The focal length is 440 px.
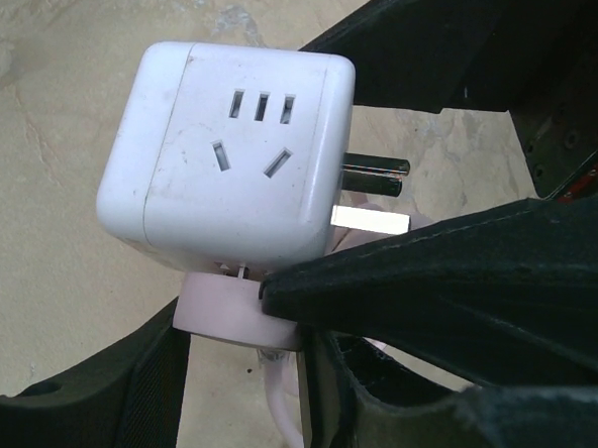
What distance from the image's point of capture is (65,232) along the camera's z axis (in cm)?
22.6

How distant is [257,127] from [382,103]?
57 millimetres

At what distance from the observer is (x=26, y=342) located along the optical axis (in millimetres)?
209

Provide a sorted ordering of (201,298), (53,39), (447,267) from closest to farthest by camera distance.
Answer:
1. (447,267)
2. (201,298)
3. (53,39)

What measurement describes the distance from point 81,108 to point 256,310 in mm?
199

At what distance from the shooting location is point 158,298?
0.778 feet

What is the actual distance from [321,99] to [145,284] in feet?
0.564

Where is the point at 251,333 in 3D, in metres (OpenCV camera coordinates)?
(-0.012, 0.026, 0.104)

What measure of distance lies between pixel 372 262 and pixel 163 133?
5.9 cm

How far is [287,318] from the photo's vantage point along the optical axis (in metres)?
0.098

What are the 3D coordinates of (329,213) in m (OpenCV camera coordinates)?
(0.007, -0.002, 0.099)

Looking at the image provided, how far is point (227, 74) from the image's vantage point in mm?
108

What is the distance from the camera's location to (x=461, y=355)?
89 mm

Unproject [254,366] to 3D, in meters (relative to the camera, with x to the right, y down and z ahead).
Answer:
(-0.027, 0.083, 0.250)

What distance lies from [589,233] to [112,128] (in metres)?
0.243

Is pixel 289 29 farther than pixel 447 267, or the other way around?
pixel 289 29

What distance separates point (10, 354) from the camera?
205 mm

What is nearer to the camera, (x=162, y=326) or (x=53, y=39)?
(x=162, y=326)

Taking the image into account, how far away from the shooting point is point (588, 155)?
0.117 m

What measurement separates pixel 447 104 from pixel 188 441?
0.682 feet

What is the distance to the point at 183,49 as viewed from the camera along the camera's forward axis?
4.37 inches

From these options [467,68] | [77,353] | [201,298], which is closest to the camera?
[201,298]

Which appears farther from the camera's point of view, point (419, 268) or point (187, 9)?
point (187, 9)
